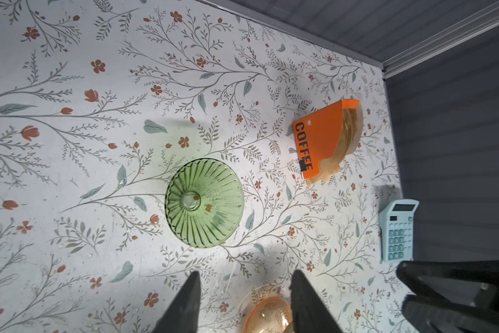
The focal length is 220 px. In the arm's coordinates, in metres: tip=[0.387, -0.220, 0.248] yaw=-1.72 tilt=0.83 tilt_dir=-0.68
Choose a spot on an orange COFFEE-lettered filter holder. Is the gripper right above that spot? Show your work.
Orange COFFEE-lettered filter holder: at (321, 137)
Where the gripper would land: (159, 237)
Error right in the picture ≈ 0.250 m
Error up in the picture ≈ 0.150 m
Picture right, in the arm's axes = (cos(yaw), sin(yaw)) = (cos(-1.72), sin(-1.72)) = (-0.149, -0.989)
Picture up, in the arm's axes = (-sin(yaw), cos(yaw)) = (0.989, -0.149)
Move = error right × picture right + error up × picture up = 0.250 × (-0.149, -0.989) + 0.150 × (0.989, -0.149) = (0.111, -0.270) m
Goal = tip + move = (0.387, -0.220) + (0.111, -0.270) = (0.498, -0.490) m
Length of the move = √(0.111² + (-0.270)²) = 0.292 m
Lined up (within 0.02 m)? 0.292 ≥ 0.02, so no
